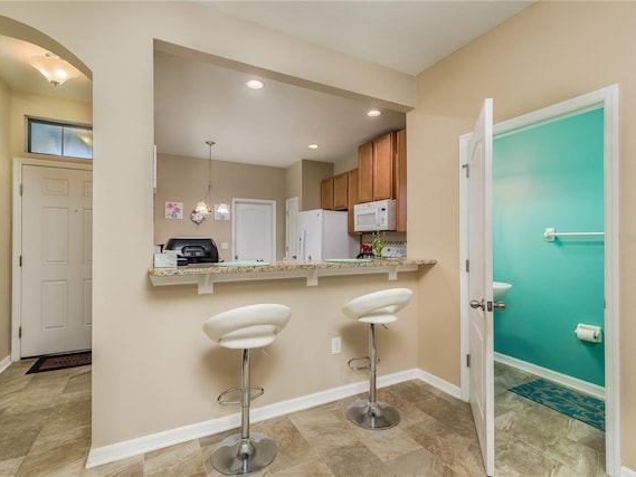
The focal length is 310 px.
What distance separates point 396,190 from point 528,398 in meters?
2.25

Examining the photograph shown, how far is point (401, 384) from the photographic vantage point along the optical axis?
266 centimetres

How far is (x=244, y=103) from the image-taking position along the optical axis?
10.4ft

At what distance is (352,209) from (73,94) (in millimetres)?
3539

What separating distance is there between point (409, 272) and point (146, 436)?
2227mm

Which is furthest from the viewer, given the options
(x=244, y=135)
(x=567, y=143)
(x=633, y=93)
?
(x=244, y=135)

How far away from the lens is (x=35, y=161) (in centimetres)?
307

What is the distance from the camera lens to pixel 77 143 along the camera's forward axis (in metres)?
3.39

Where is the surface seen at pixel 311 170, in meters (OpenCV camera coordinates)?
(-0.13, -1.20, 5.47)

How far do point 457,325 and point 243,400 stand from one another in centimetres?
169

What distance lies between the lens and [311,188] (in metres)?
5.45

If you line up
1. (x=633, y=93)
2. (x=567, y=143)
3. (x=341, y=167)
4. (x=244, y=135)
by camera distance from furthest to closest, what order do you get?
(x=341, y=167), (x=244, y=135), (x=567, y=143), (x=633, y=93)

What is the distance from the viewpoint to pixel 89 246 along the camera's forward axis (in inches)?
135

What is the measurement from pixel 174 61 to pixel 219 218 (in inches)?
125

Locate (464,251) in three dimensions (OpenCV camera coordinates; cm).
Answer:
(111, 10, 240)

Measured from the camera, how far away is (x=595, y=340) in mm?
2523

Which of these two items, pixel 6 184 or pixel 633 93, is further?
pixel 6 184

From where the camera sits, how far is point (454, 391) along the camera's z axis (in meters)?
2.47

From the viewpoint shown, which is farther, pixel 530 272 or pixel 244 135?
pixel 244 135

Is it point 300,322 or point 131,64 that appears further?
point 300,322

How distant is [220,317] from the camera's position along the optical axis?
5.11 feet

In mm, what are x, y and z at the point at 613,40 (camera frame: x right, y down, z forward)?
(1524, -1024, 1659)

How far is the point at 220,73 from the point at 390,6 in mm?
1423
